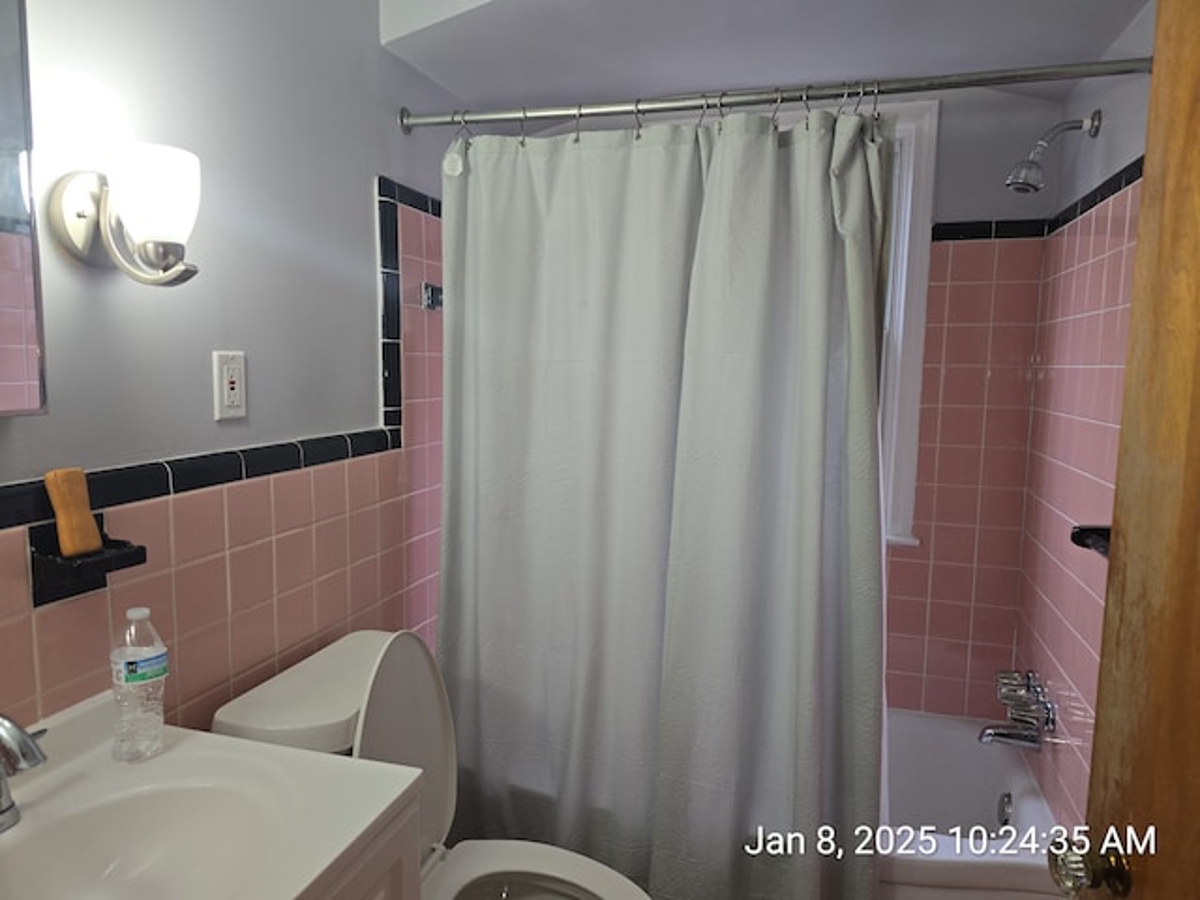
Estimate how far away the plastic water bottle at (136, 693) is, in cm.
110.0
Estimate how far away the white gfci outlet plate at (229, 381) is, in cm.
137.2
